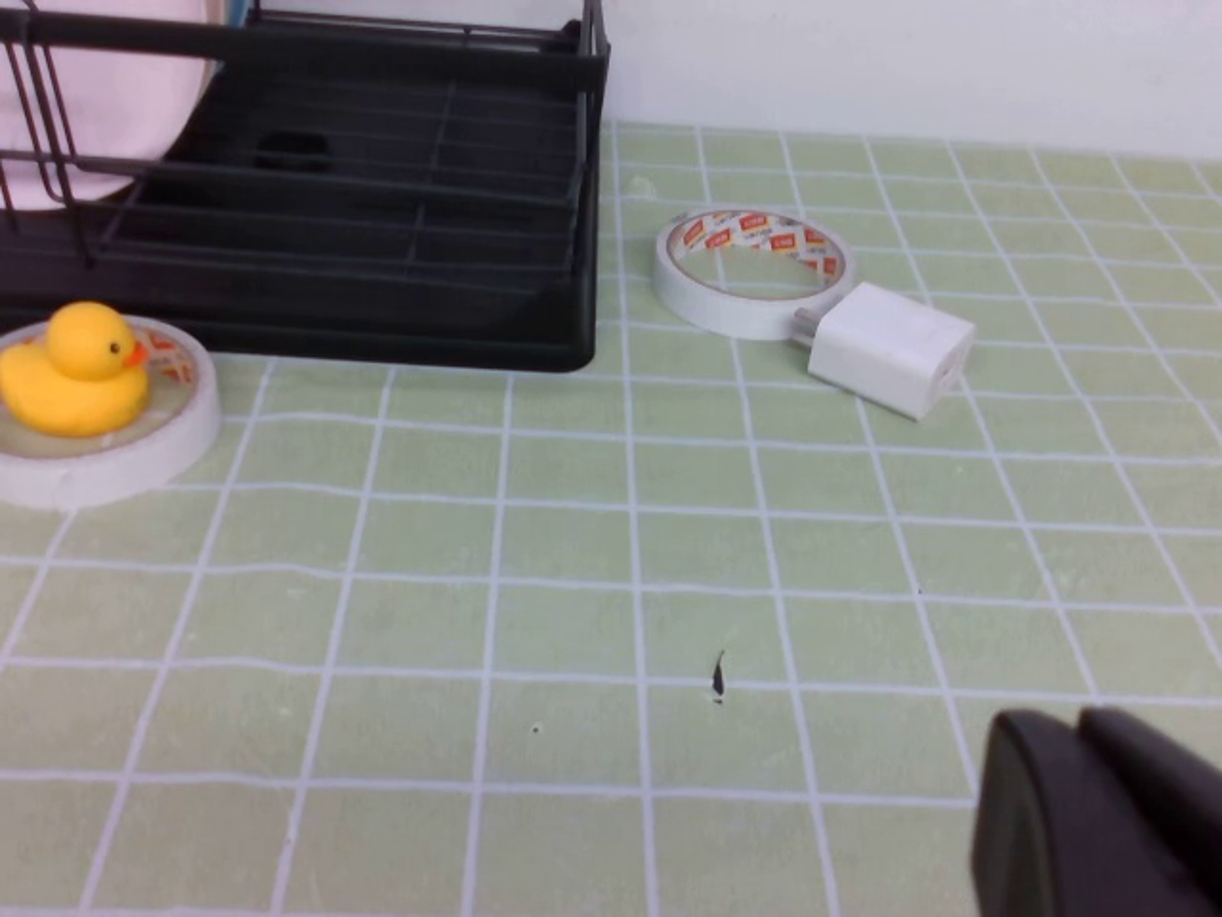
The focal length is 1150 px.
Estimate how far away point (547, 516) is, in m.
0.42
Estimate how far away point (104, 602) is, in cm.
37.3
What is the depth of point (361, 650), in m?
0.37
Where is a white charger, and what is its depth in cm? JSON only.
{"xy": [892, 348], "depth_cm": 47.2}
